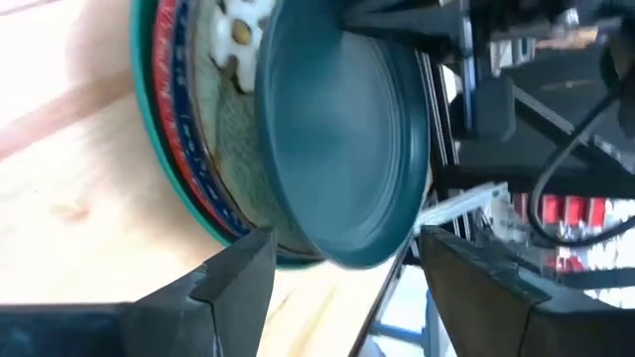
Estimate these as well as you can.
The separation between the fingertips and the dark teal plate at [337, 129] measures 12.7 cm.
